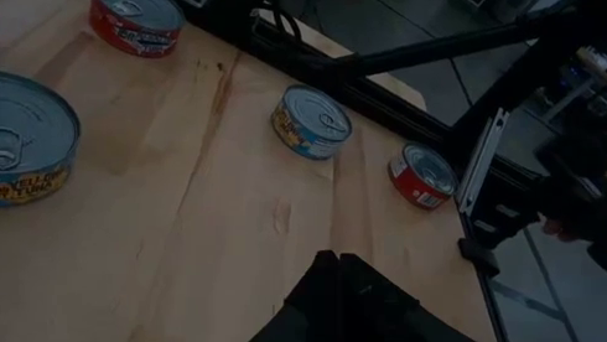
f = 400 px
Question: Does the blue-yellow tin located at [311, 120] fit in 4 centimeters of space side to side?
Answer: Nope

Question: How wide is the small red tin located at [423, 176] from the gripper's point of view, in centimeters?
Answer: Best guess: 7.8 centimeters.

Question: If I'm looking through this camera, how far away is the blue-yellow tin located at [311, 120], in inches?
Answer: I'd say 16.5 inches.

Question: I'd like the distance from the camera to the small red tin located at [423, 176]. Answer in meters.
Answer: 0.471 meters or so.

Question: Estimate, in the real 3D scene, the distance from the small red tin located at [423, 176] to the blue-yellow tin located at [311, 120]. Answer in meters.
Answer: My estimate is 0.151 meters.

